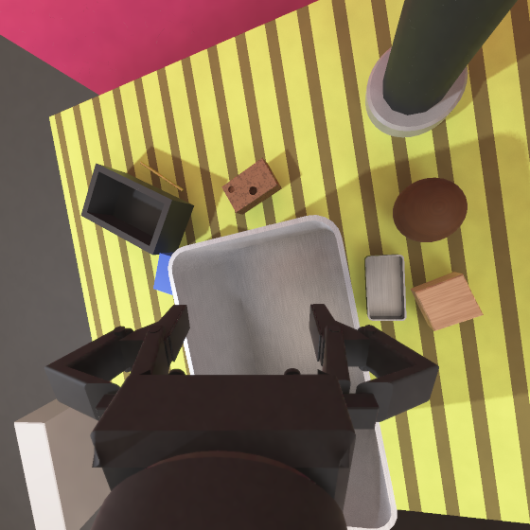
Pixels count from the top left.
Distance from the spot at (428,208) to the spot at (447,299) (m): 0.100
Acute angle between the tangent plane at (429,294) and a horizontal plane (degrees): 0
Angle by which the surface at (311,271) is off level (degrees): 0
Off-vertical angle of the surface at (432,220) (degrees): 65
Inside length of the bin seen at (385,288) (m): 0.068
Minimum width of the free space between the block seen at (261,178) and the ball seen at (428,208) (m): 0.125
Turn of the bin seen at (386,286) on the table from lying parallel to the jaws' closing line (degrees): 86
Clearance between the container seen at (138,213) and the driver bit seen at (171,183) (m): 0.010
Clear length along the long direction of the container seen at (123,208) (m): 0.107
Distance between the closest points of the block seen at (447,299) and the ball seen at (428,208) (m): 0.041
